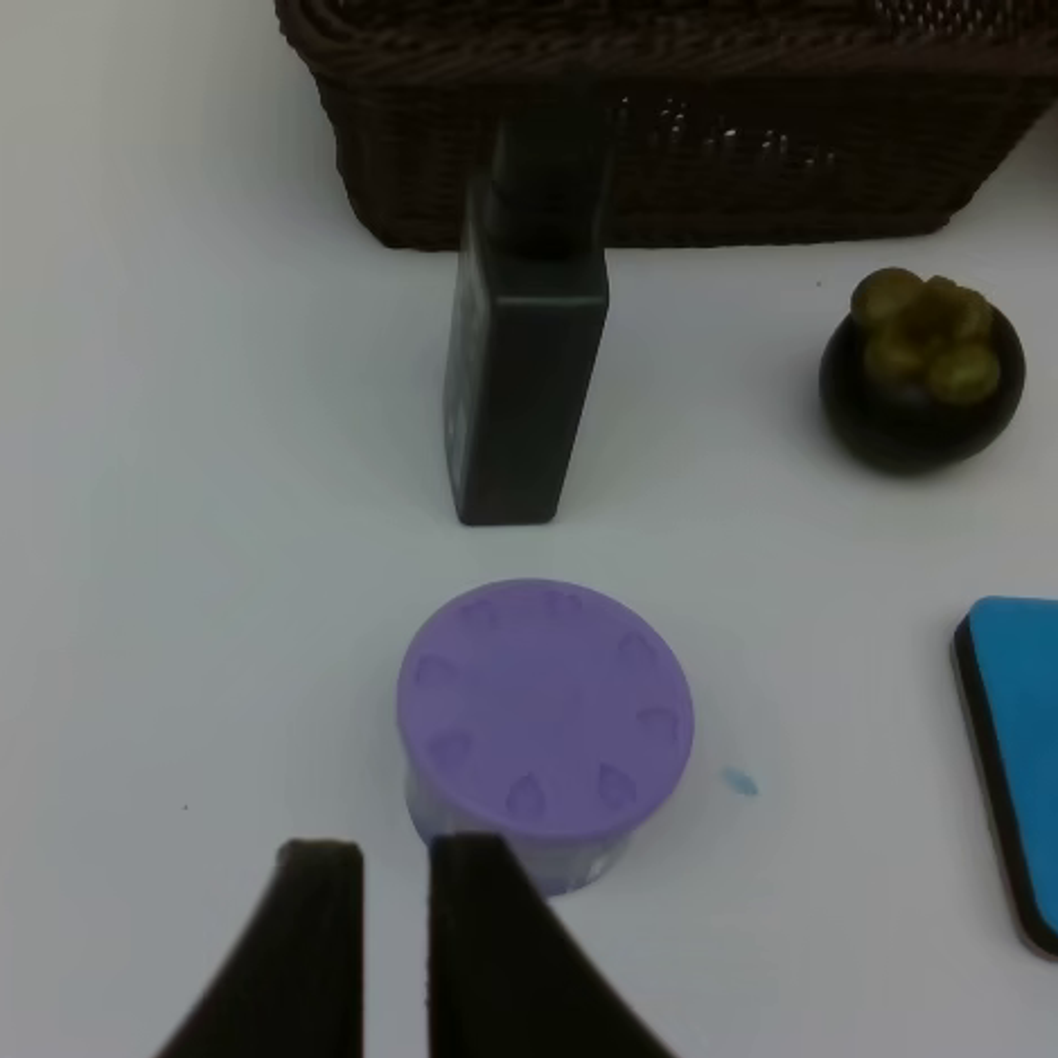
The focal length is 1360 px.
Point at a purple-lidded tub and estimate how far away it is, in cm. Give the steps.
Pixel: (544, 709)
Opposite edges: (402, 669), (673, 787)
Size in pixels = √((673 − 402)² + (787 − 669)²) = 296 px
Real size ≈ 7.8 cm
Depth = focal length × real size / size in pixels = 1360 × 7.8 / 296 = 35.8 cm
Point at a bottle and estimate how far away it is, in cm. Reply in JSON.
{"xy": [531, 310], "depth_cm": 38.1}
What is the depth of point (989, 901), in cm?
40.3
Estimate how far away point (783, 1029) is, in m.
0.38
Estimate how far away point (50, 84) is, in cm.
59.7
